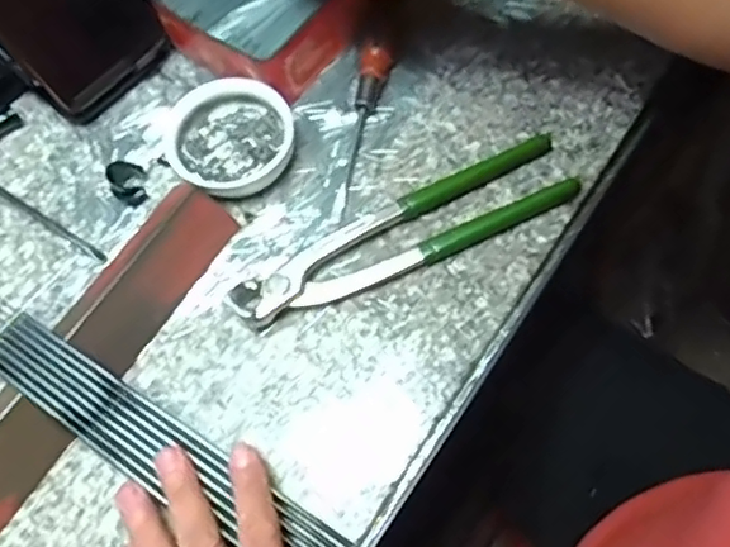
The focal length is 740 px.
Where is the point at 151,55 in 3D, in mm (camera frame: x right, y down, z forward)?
(-134, -138, 467)

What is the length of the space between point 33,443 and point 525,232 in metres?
0.280

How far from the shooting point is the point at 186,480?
35.4 centimetres

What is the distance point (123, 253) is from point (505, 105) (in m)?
0.244

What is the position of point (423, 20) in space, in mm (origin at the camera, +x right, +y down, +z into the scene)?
(39, -167, 475)

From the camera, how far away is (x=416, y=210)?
16.34 inches

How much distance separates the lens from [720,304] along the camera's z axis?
1143 mm

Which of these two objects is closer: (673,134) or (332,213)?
(332,213)

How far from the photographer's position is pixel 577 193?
0.418 metres

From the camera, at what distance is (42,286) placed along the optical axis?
43.0 centimetres

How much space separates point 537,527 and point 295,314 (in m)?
0.284

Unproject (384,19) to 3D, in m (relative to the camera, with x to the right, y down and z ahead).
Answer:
(0.013, -0.163, 0.465)

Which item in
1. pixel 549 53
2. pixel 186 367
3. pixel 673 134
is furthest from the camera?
pixel 673 134

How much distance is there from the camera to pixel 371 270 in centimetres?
41.0

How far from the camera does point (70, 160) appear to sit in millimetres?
465

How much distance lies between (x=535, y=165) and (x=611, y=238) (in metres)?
0.578

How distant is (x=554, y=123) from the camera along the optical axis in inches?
17.42

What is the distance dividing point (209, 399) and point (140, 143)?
0.170 m

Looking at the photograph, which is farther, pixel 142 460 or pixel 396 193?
pixel 396 193

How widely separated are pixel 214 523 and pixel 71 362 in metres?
0.109

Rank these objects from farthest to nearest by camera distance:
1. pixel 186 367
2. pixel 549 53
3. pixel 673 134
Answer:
pixel 673 134, pixel 549 53, pixel 186 367

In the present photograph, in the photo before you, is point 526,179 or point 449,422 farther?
point 526,179

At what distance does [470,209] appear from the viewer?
422 mm
